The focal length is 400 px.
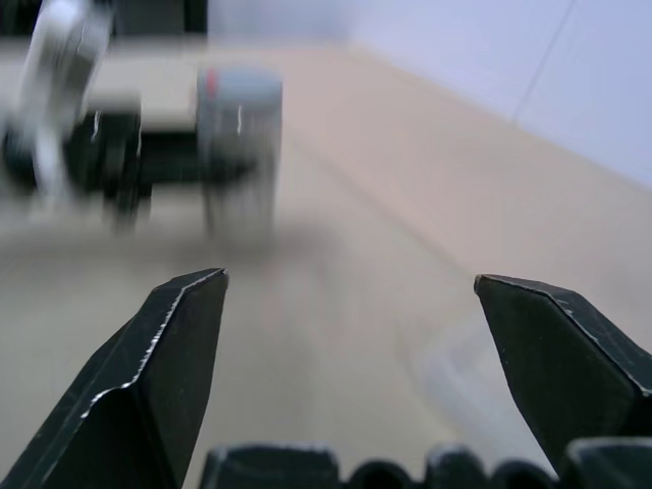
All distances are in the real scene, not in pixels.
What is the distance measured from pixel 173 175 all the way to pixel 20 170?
0.273 feet

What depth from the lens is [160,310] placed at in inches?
2.74

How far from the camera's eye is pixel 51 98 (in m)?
0.202

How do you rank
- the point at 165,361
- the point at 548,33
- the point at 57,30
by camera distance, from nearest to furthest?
the point at 165,361 < the point at 57,30 < the point at 548,33

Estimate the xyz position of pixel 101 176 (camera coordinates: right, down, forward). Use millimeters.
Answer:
(-128, -39, 232)

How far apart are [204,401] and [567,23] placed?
735mm

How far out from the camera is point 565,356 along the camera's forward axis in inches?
2.73

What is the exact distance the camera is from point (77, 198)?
237 millimetres

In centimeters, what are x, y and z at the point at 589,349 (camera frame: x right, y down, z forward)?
(4.3, 1.7, 6.4)

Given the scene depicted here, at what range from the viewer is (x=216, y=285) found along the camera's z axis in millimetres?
93

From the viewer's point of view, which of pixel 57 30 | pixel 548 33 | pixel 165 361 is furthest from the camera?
pixel 548 33

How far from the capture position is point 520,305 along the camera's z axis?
8.3 centimetres

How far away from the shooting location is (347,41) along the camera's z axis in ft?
2.917

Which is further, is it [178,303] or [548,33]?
[548,33]

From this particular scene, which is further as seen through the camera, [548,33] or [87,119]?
[548,33]

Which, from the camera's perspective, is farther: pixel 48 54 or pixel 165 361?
pixel 48 54

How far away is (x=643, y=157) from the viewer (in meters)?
0.565

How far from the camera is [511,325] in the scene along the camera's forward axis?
0.086 m

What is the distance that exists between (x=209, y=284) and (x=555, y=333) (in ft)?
0.225

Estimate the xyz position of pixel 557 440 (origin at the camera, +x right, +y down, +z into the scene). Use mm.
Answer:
(43, 35, 71)

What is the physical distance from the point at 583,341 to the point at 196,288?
0.070m
